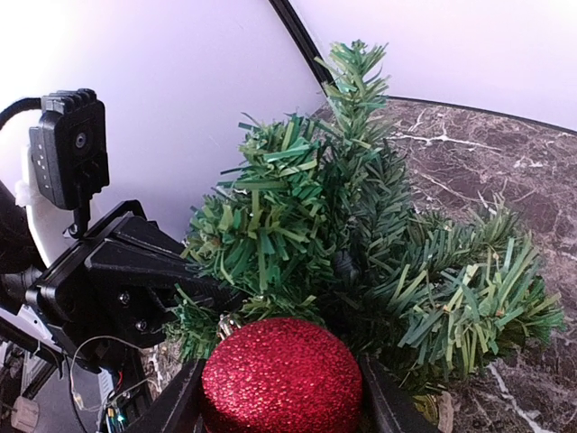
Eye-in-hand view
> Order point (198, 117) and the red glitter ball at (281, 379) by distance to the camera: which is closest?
red glitter ball at (281, 379)
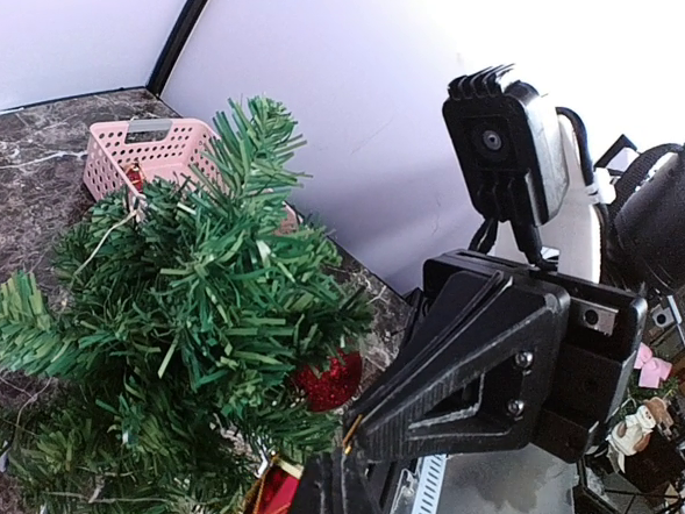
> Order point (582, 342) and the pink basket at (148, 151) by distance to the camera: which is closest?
point (582, 342)
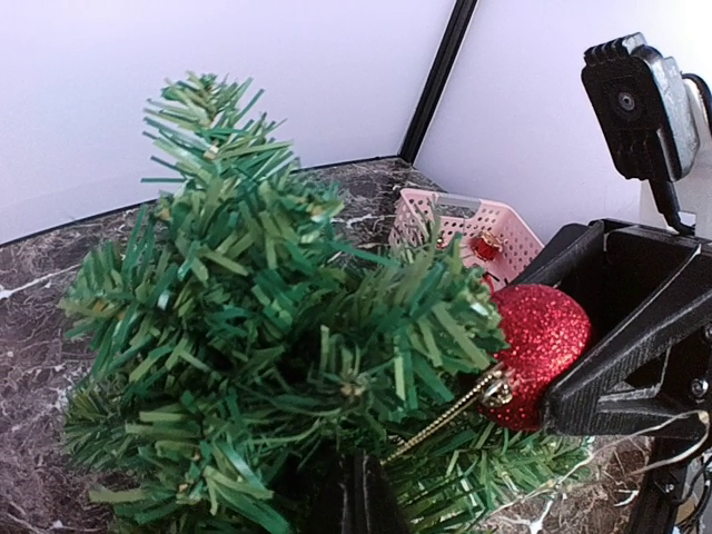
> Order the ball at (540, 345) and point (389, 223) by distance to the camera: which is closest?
ball at (540, 345)
